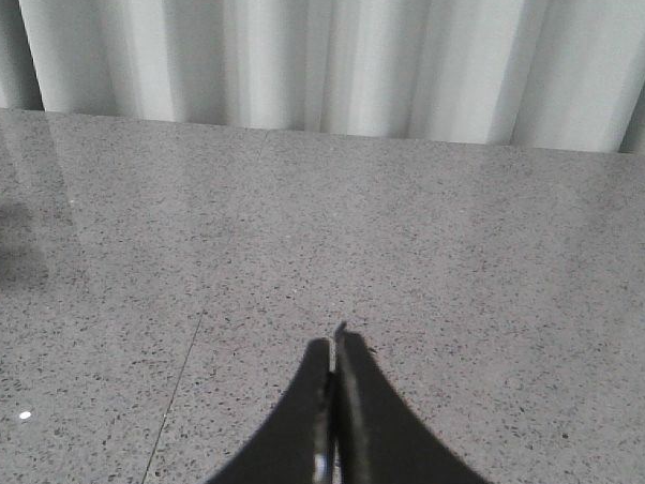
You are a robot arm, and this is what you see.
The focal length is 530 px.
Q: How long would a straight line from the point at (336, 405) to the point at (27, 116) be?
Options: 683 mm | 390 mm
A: 683 mm
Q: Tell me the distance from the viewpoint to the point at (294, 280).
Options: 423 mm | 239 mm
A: 423 mm
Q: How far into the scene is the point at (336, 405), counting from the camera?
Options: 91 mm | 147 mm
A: 91 mm
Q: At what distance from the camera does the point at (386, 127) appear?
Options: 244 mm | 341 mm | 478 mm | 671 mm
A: 671 mm
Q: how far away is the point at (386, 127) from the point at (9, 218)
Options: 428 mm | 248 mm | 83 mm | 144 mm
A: 428 mm
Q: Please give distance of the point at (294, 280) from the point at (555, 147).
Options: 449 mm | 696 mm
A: 449 mm
